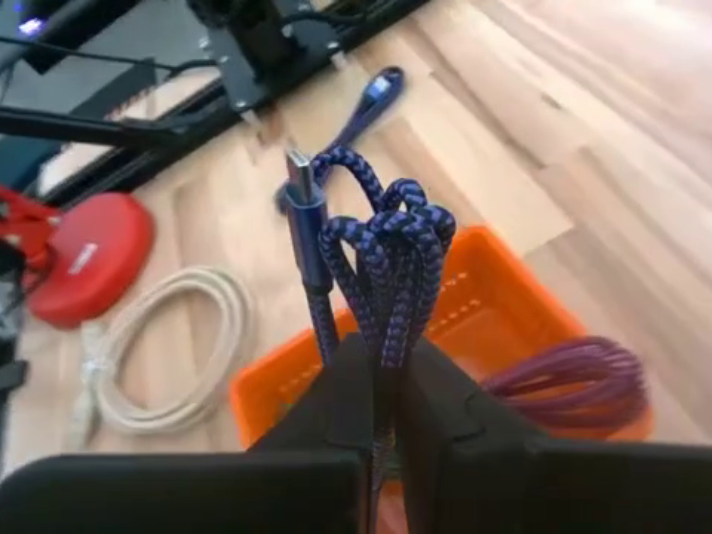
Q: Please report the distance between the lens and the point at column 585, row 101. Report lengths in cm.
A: 34.5 centimetres
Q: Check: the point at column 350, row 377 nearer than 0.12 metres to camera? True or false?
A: true
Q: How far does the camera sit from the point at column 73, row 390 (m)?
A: 0.389 metres
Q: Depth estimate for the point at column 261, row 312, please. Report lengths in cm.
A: 35.5 centimetres
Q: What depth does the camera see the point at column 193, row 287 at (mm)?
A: 382 millimetres
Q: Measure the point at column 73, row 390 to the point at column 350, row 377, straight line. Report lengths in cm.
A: 39.9 centimetres
